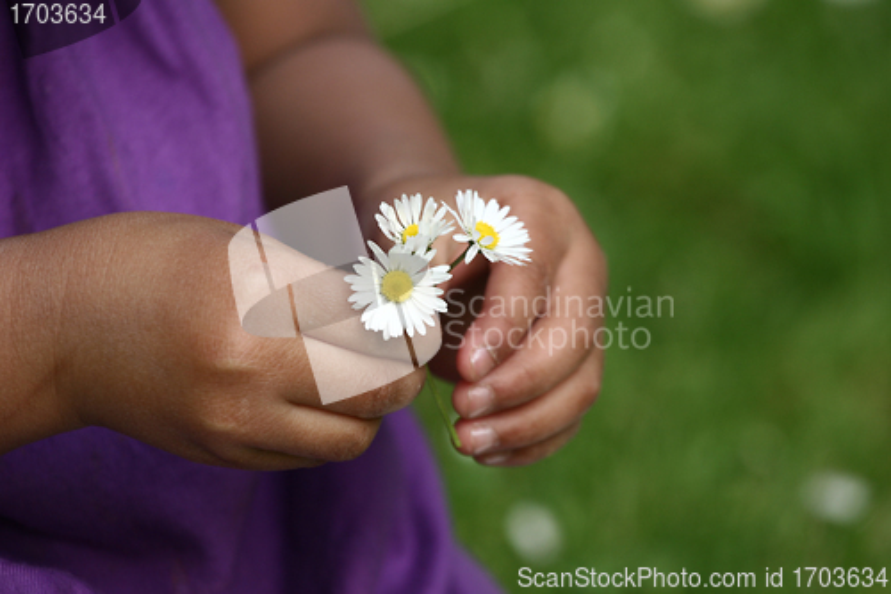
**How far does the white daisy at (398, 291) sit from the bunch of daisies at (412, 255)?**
0.007 meters.

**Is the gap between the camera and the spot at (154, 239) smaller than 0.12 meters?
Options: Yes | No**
No

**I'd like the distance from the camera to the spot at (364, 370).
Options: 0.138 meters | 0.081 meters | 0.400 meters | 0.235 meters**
0.235 meters

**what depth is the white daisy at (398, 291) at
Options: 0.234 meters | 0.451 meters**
0.234 meters

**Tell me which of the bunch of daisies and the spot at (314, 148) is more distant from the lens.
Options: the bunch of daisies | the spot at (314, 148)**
the spot at (314, 148)

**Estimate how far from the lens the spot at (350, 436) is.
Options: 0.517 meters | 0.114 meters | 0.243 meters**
0.243 meters

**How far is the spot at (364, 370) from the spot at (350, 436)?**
0.017 meters.

